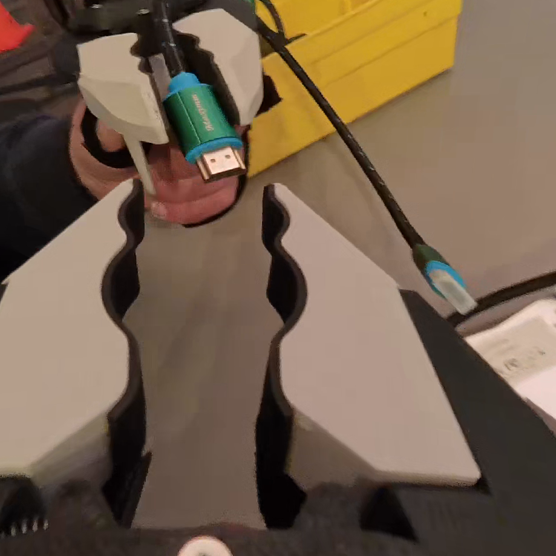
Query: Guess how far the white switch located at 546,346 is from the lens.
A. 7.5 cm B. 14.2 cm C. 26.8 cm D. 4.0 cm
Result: C. 26.8 cm
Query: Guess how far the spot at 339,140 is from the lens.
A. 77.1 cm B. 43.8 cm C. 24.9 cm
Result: B. 43.8 cm
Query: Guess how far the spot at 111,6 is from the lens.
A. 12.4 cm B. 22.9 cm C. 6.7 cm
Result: B. 22.9 cm
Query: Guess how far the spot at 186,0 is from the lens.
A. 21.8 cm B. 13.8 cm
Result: A. 21.8 cm
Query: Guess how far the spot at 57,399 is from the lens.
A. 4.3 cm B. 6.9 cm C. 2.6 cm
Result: B. 6.9 cm
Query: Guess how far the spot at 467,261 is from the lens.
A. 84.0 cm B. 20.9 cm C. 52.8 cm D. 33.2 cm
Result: D. 33.2 cm
